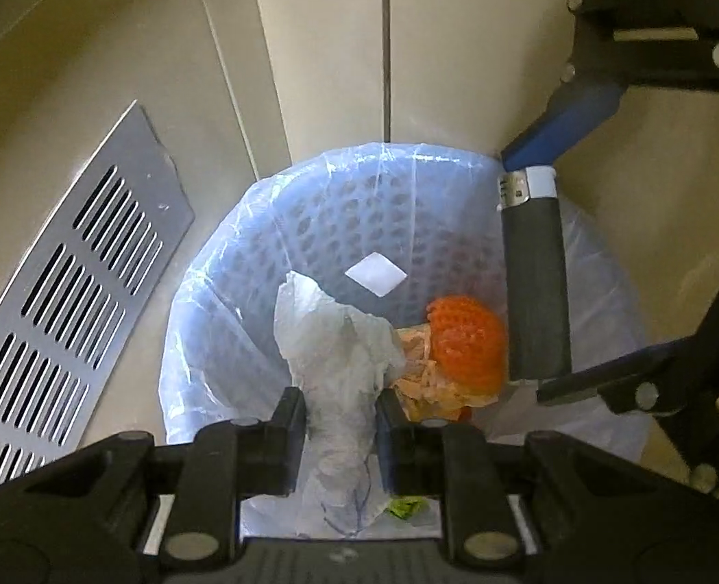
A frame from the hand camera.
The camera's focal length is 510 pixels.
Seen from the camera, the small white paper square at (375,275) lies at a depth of 0.363 meters.
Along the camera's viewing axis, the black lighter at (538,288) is 0.168 meters out.
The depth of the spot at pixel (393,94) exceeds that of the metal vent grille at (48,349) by 0.102 meters.
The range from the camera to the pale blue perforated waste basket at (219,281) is 0.265 meters.
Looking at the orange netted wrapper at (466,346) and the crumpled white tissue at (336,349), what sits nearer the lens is the crumpled white tissue.
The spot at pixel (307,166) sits 0.281 meters from the camera.
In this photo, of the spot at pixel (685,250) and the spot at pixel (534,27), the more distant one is the spot at pixel (685,250).
